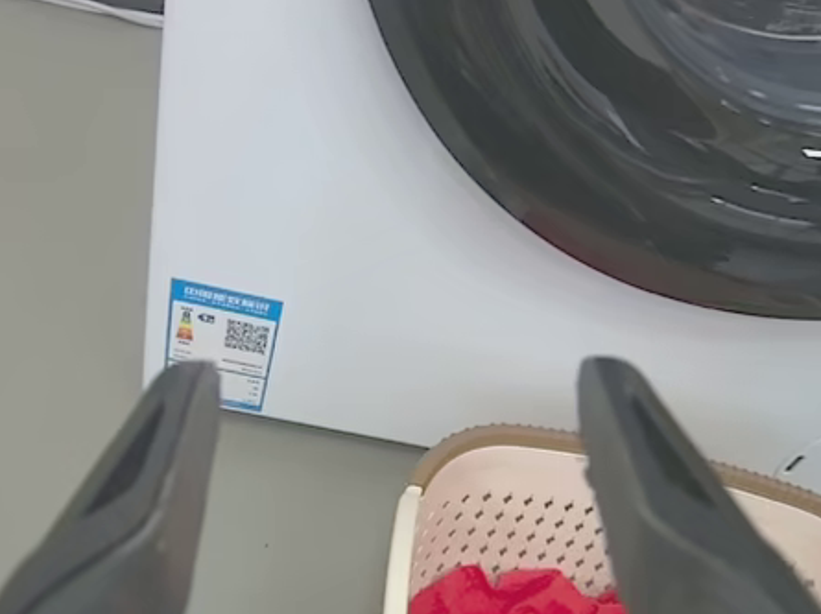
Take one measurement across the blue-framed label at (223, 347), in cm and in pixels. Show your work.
Physical size ≈ 6.6 cm
Edges: (167, 336), (274, 357)
Apparent size = sqrt((274 - 167)^2 + (357 - 336)^2) = 109 px
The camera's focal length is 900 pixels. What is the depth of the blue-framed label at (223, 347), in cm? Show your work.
Depth = focal length * physical size / apparent size = 900 * 6.6 / 109 = 54.5 cm
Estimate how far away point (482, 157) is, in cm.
42.5
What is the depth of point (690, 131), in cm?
42.2
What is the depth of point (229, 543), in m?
0.54
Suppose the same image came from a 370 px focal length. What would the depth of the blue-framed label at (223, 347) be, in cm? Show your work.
Depth = focal length * physical size / apparent size = 370 * 6.6 / 109 = 22.4 cm
